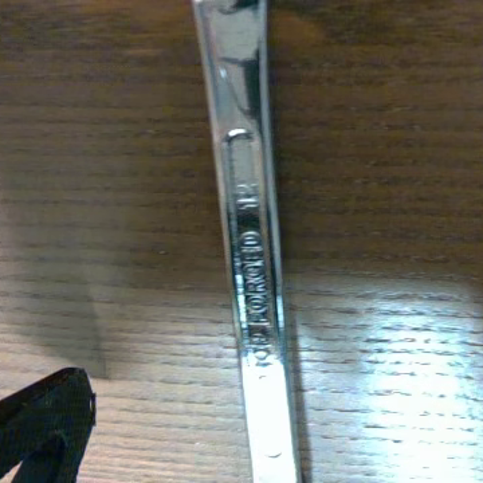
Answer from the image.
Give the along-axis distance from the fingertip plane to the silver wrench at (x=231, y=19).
1.0 cm

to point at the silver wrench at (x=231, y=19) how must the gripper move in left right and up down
1.1 cm left, 7.4 cm up

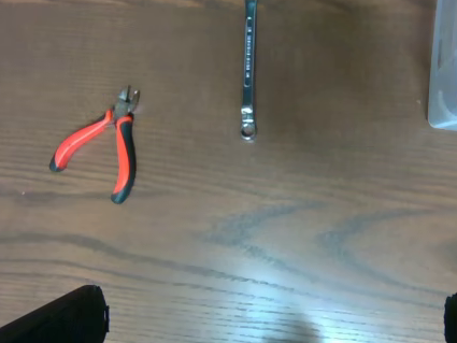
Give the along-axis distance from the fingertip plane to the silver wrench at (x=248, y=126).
24.6 cm

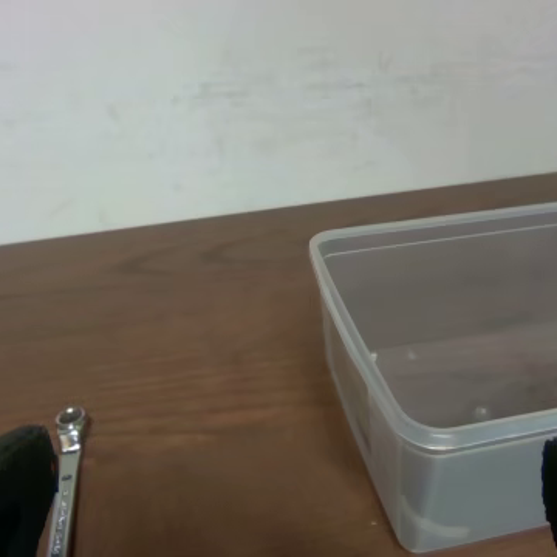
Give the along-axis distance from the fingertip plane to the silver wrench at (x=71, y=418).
18.6 cm

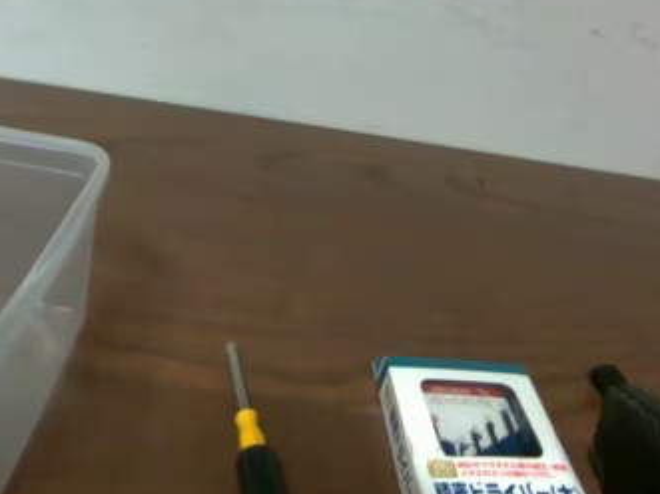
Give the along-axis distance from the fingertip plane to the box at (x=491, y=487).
12.7 cm

